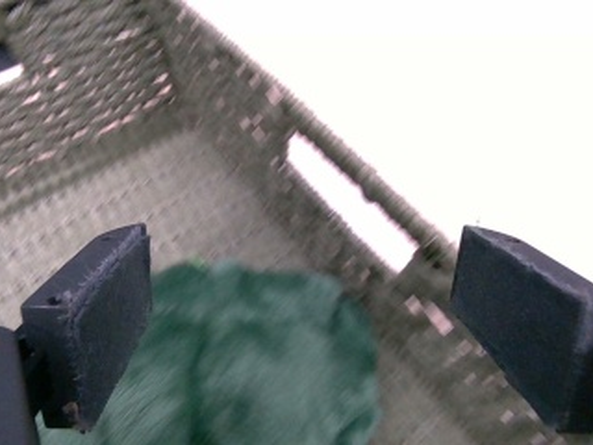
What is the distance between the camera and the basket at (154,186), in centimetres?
27.8 centimetres
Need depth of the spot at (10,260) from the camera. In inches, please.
9.7 inches
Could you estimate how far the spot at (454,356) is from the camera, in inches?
7.4 inches
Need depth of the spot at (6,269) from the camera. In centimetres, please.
24.4 centimetres
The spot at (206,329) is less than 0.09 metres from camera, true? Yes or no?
No
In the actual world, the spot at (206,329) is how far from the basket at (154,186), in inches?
4.7 inches
